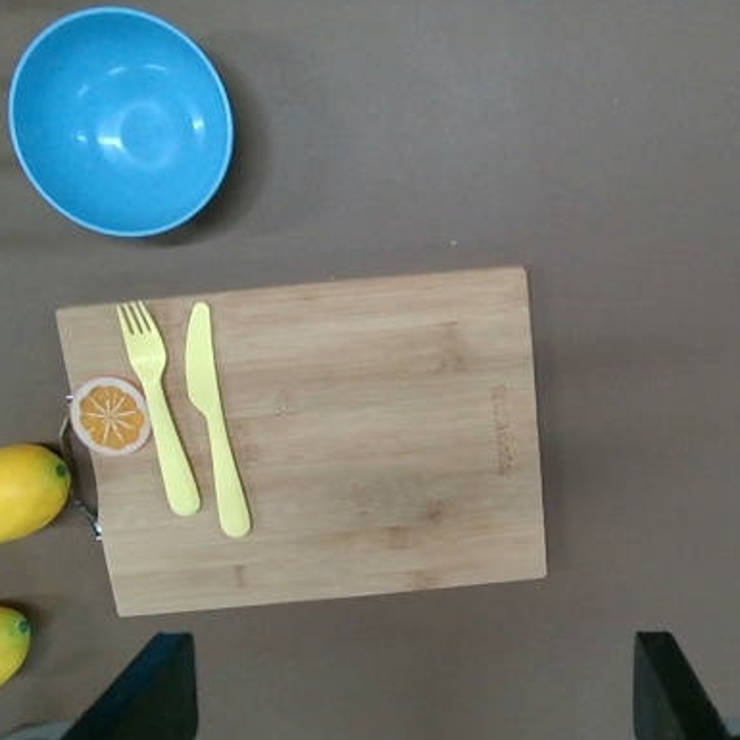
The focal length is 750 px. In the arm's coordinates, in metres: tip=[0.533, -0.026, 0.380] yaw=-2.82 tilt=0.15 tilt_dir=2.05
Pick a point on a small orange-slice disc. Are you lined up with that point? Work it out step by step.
Small orange-slice disc: at (108, 416)
Spot straight below the gripper: (436, 330)
Offset right in the picture ≈ -0.234 m
Offset up in the picture ≈ -0.055 m
Picture right, in the arm's axes = (cos(yaw), sin(yaw)) = (cos(-2.82), sin(-2.82)) = (-0.949, -0.316)
Picture up, in the arm's axes = (-sin(yaw), cos(yaw)) = (0.316, -0.949)
Move = offset right · picture right + offset up · picture up = -0.234 · (-0.949, -0.316) + (-0.055) · (0.316, -0.949) = (0.205, 0.126) m
New position = tip + move = (0.533, -0.026) + (0.205, 0.126) = (0.738, 0.100) m
Distance to move = √(0.205² + 0.126²) = 0.241 m
Lined up (within 0.02 m)? 0.241 ≥ 0.02, so no
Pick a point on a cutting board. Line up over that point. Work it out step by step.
Cutting board: at (377, 396)
Spot straight below the gripper: (436, 330)
Offset right in the picture ≈ -0.043 m
Offset up in the picture ≈ -0.047 m
Picture right, in the arm's axes = (cos(yaw), sin(yaw)) = (cos(-2.82), sin(-2.82)) = (-0.949, -0.316)
Picture up, in the arm's axes = (-sin(yaw), cos(yaw)) = (0.316, -0.949)
Move = offset right · picture right + offset up · picture up = -0.043 · (-0.949, -0.316) + (-0.047) · (0.316, -0.949) = (0.026, 0.058) m
New position = tip + move = (0.533, -0.026) + (0.026, 0.058) = (0.559, 0.032) m
Distance to move = √(0.026² + 0.058²) = 0.064 m
Lined up already (within 0.02 m)? 0.064 ≥ 0.02, so no
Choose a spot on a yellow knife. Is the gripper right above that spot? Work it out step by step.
Yellow knife: at (198, 348)
Spot straight below the gripper: (436, 330)
Offset right in the picture ≈ -0.166 m
Offset up in the picture ≈ -0.009 m
Picture right, in the arm's axes = (cos(yaw), sin(yaw)) = (cos(-2.82), sin(-2.82)) = (-0.949, -0.316)
Picture up, in the arm's axes = (-sin(yaw), cos(yaw)) = (0.316, -0.949)
Move = offset right · picture right + offset up · picture up = -0.166 · (-0.949, -0.316) + (-0.009) · (0.316, -0.949) = (0.155, 0.061) m
New position = tip + move = (0.533, -0.026) + (0.155, 0.061) = (0.688, 0.035) m
Distance to move = √(0.155² + 0.061²) = 0.167 m
Lined up (within 0.02 m)? 0.167 ≥ 0.02, so no
